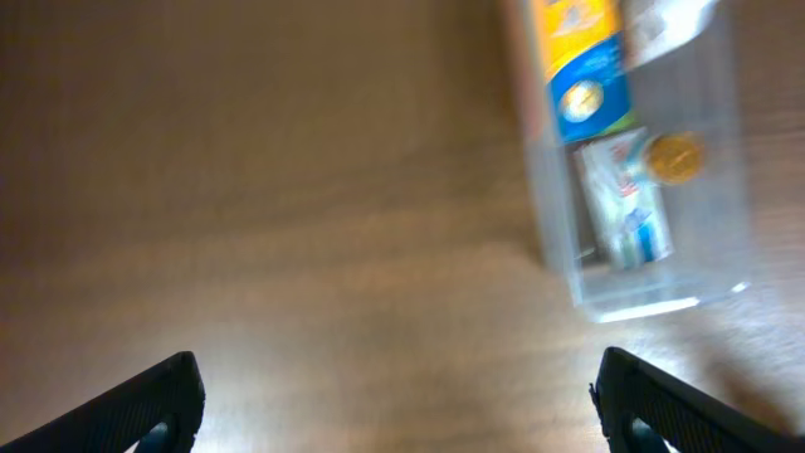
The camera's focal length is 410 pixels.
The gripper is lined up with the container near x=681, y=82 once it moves 26.7cm right and 2.6cm up.
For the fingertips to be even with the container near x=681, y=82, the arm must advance 34.0cm.
